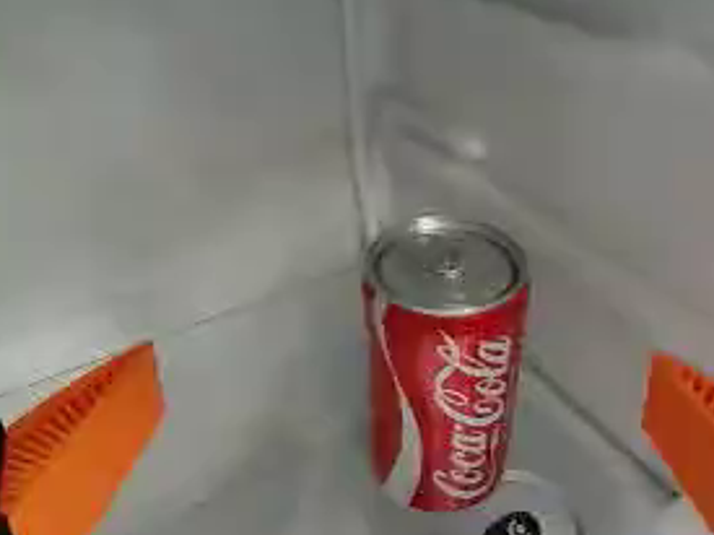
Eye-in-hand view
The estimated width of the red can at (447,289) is 4.9 centimeters.
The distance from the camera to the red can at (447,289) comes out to 19.6 centimeters.
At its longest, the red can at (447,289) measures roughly 11.2 centimeters.
